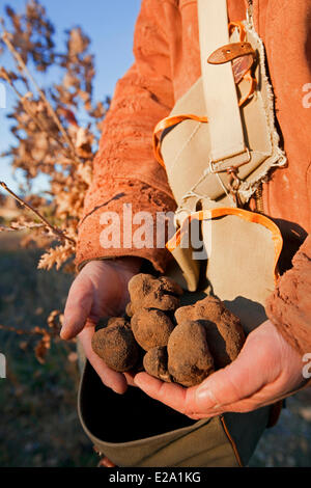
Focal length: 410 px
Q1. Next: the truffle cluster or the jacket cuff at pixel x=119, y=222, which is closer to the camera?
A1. The truffle cluster.

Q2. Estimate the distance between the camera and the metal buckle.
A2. Approx. 49.7 cm.

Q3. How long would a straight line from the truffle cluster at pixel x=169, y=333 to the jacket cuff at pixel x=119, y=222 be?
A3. Approx. 16.9 cm.

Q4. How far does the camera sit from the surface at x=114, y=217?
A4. Approx. 56.3 cm.

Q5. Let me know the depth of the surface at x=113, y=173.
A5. Approx. 60.6 cm.

